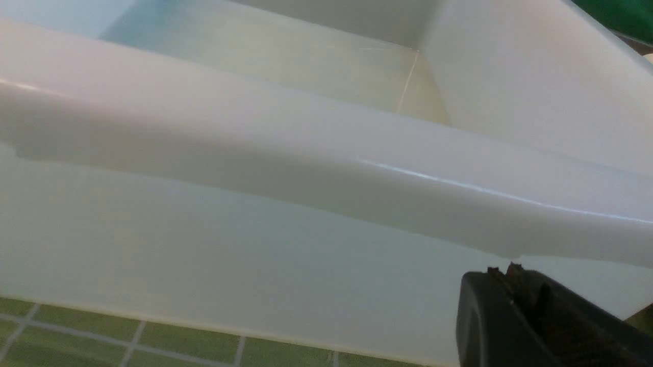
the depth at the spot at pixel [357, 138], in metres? 0.127 m
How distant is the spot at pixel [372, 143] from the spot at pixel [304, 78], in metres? 0.348 m
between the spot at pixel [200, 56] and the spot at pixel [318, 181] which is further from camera the spot at pixel [200, 56]
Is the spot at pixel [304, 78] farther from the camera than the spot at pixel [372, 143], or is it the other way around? the spot at pixel [304, 78]
